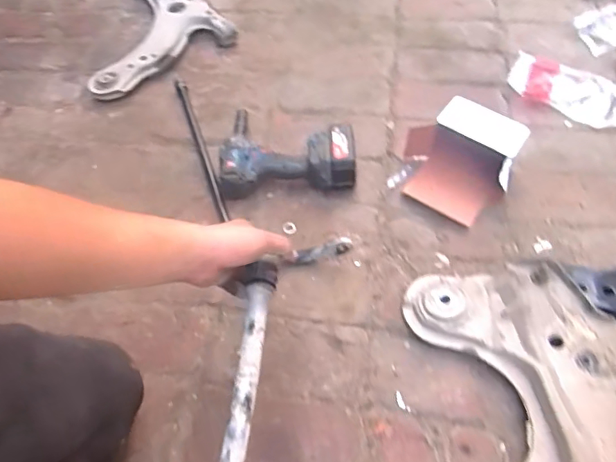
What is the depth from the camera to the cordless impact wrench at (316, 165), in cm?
99.3
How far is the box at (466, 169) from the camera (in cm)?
92.3
